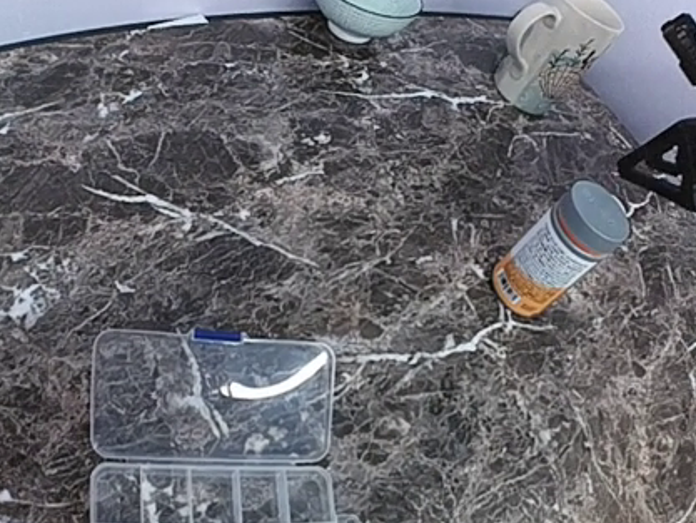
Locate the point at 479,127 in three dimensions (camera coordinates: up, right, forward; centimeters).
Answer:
(13.4, 12.9, 55.1)

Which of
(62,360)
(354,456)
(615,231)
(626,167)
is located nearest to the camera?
(62,360)

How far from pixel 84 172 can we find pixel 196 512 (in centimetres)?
23.6

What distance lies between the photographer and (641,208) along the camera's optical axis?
23.06 inches

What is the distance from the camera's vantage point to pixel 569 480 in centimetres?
35.8

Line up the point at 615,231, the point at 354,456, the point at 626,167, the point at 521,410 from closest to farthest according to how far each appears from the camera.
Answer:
the point at 354,456
the point at 615,231
the point at 521,410
the point at 626,167

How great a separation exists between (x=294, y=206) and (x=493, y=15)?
52.4cm

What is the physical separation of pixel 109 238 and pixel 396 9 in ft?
1.213

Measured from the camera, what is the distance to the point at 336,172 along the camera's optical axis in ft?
1.461

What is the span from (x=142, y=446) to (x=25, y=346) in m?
0.090

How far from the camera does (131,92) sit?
422mm

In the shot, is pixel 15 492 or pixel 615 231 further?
pixel 615 231

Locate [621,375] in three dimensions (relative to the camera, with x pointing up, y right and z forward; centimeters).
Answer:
(-9.3, 22.6, 43.1)

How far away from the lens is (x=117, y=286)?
1.087ft

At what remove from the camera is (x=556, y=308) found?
446mm

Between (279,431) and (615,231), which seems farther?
(615,231)

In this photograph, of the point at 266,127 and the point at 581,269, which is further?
the point at 266,127

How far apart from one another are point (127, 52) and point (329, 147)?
0.638ft

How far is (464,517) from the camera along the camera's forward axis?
12.61 inches

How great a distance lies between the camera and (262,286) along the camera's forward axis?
1.199 feet

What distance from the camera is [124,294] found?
1.081ft

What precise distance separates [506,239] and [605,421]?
0.171 metres

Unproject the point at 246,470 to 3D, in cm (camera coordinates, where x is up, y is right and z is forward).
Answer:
(-11.2, -5.7, 29.5)
